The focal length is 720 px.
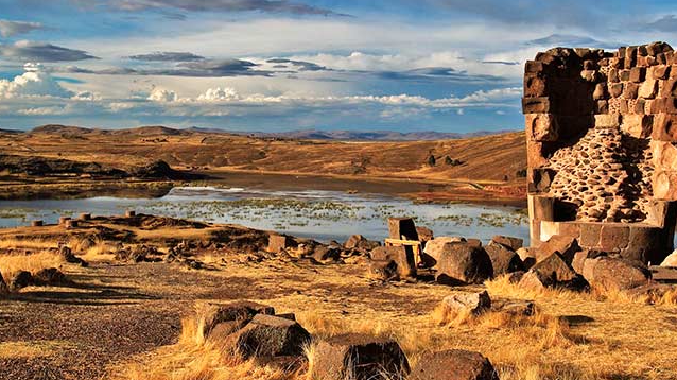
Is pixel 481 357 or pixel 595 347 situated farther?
pixel 595 347

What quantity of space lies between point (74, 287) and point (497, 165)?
60055 mm

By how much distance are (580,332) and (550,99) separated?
33.4 feet

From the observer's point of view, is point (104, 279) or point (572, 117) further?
point (572, 117)

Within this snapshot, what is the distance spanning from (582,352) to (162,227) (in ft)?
79.4

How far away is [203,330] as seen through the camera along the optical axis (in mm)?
9174

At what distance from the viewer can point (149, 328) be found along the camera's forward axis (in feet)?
33.9

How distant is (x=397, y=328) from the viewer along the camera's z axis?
410 inches

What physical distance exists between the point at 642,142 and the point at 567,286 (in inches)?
273

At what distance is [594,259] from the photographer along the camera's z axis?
14460mm

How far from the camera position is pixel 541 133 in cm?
1874

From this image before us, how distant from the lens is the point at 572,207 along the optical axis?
726 inches

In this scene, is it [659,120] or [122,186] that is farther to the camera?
[122,186]

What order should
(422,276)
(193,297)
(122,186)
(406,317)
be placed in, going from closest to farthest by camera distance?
(406,317) < (193,297) < (422,276) < (122,186)

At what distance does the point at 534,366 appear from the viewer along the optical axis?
7.24 m

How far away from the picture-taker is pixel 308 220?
127 feet

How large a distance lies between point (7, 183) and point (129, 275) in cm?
4945

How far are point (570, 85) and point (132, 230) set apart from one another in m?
17.8

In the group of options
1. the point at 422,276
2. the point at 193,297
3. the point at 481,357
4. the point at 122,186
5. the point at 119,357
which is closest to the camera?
the point at 481,357

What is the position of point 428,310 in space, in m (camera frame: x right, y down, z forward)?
(1.54, 2.08, 12.23)

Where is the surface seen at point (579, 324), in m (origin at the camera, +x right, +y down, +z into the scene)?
(3.54, 1.97, 10.33)

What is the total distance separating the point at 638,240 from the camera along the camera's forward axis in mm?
16858

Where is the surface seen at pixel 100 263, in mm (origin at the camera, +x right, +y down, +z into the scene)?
(-6348, 1972, 19252)
